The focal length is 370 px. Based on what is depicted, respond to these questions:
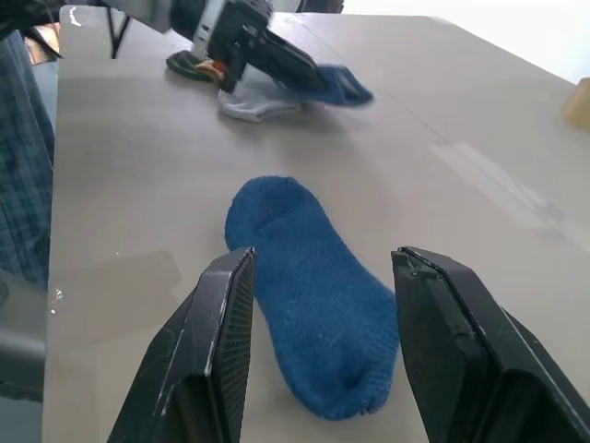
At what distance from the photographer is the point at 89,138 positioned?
0.33m

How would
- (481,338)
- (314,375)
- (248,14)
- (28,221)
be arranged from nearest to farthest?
(481,338) → (314,375) → (248,14) → (28,221)

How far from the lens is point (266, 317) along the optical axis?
20.6 cm

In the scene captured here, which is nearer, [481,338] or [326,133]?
[481,338]

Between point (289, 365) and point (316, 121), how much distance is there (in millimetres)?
283

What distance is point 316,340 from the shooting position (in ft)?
0.62

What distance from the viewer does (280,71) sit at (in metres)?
0.35

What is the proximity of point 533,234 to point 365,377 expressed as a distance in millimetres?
224

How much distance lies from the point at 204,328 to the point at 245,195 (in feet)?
0.61

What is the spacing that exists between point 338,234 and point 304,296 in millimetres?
77

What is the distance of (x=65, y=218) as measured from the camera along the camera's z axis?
25.4 centimetres

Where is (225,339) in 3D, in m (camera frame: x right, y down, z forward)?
(-0.012, 0.021, 0.065)

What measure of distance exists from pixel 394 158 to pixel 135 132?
9.94 inches

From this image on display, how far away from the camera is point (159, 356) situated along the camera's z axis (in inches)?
2.47

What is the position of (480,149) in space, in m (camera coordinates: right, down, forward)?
(0.214, -0.081, 0.404)

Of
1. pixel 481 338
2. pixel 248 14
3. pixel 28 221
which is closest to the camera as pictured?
pixel 481 338

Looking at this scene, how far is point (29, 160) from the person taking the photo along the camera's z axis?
0.69 metres

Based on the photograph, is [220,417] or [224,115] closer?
[220,417]

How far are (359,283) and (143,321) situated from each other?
12.9 centimetres

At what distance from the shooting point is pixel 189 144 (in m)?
0.34

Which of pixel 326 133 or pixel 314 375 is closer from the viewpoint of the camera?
pixel 314 375

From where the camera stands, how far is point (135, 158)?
312 mm

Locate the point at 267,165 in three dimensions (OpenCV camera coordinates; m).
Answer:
(-0.021, -0.050, 0.327)
